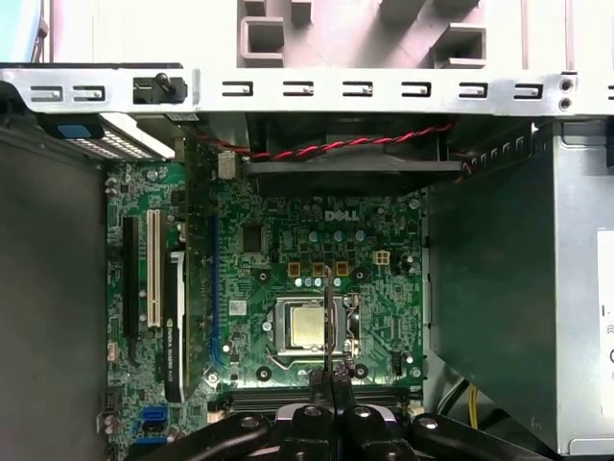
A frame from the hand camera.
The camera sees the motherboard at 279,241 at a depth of 29.4 cm.
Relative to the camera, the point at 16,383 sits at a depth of 19.9 cm.
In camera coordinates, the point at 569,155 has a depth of 15.8 cm.
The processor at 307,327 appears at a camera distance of 28.8 cm.
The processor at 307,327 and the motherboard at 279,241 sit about 6.9 cm from each other.
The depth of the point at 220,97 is 13.8 cm.
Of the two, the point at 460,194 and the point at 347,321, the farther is the point at 347,321.
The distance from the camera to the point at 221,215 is 29.3 cm.
